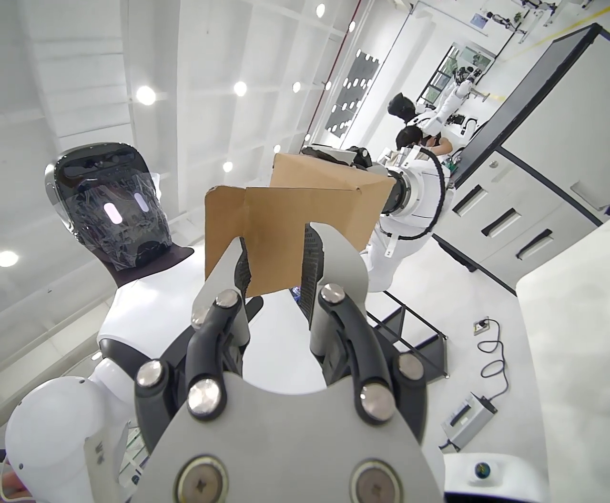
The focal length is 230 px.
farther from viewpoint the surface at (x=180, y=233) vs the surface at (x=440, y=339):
the surface at (x=180, y=233)
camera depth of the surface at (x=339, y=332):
7.5 centimeters
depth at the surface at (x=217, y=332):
7.4 centimeters
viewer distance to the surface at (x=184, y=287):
33.7 centimeters
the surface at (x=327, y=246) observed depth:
10.2 centimeters
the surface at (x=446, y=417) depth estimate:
125.4 centimeters
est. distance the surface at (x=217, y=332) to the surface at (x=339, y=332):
3.9 centimeters
